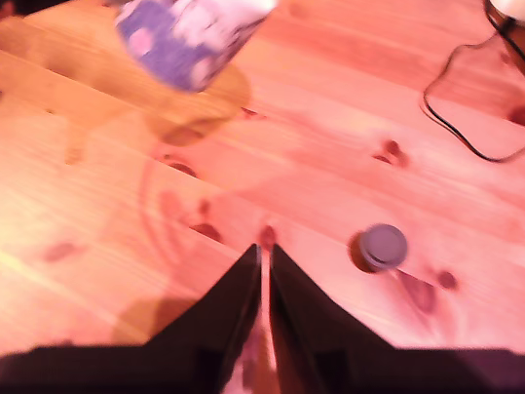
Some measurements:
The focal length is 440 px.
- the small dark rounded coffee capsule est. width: 0.035 meters
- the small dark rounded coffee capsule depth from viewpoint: 0.343 meters
